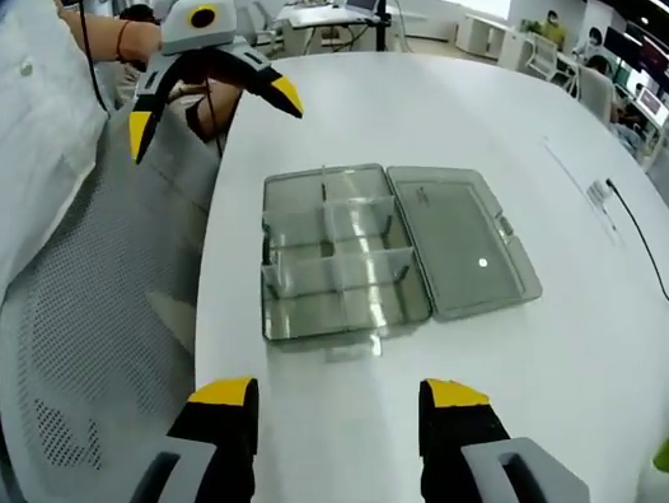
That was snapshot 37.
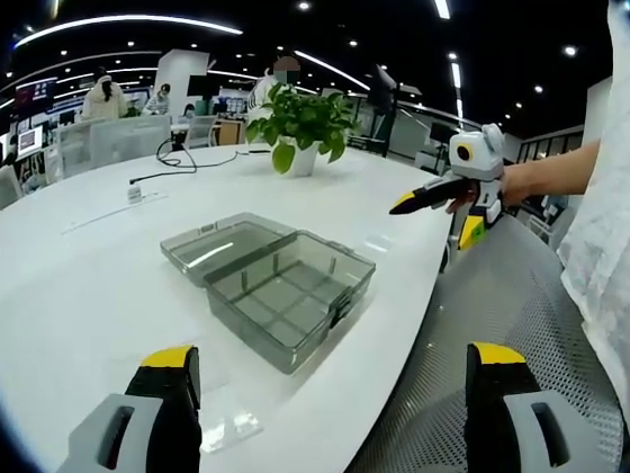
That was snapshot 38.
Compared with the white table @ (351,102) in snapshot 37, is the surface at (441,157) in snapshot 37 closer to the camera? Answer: yes
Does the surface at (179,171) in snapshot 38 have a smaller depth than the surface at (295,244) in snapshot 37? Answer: no
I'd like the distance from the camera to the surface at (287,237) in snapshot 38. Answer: 30.9 cm
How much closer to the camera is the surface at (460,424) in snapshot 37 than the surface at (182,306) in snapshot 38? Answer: 16.2 cm
